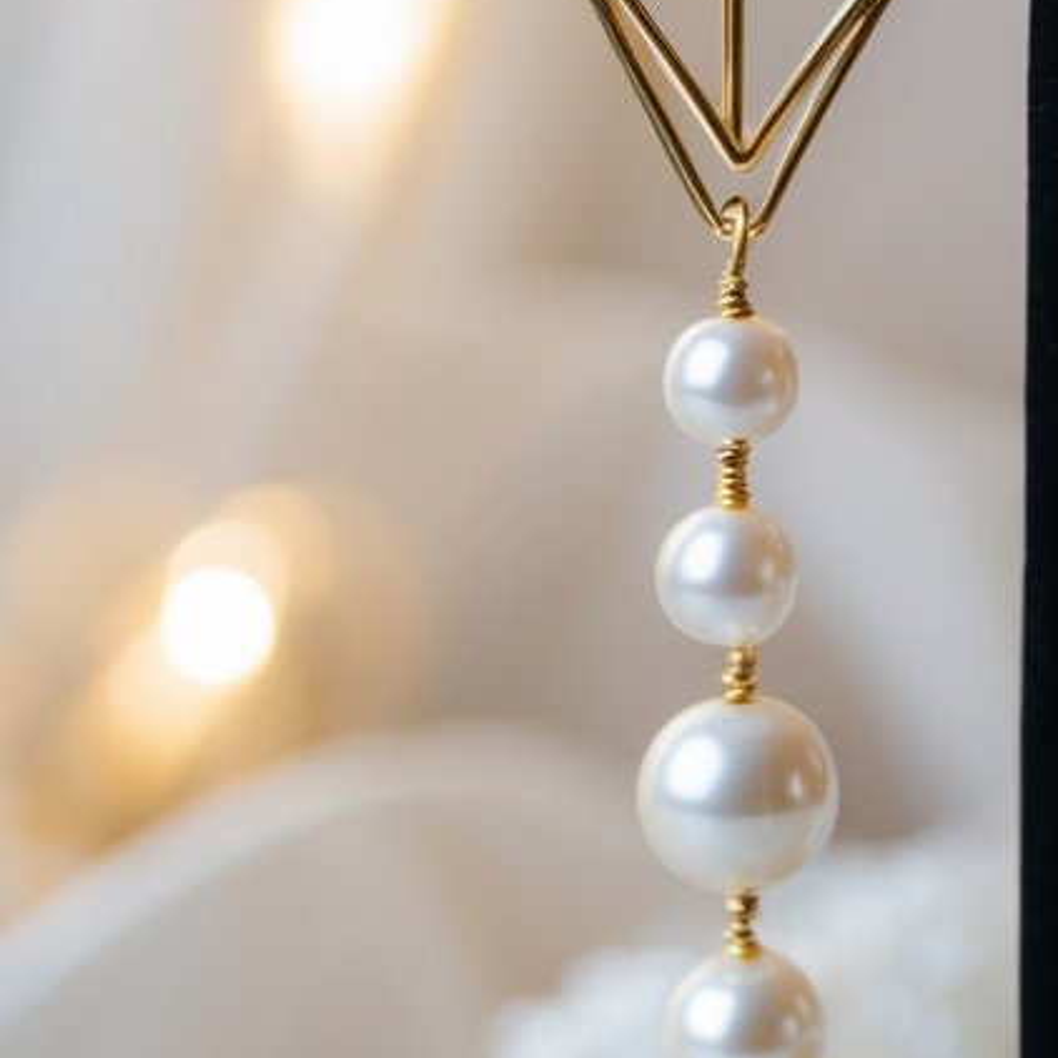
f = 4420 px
Measured across, the white pearl bead located at (735, 796) comes to 1.0 cm.
The depth of the white pearl bead located at (735, 796) is 22.5 cm.
In camera coordinates, the dangle earring located at (740, 367) has a depth of 22.7 cm.
Straight-line distance, the dangle earring located at (740, 367) to the white pearl bead located at (735, 796): 2.2 cm.
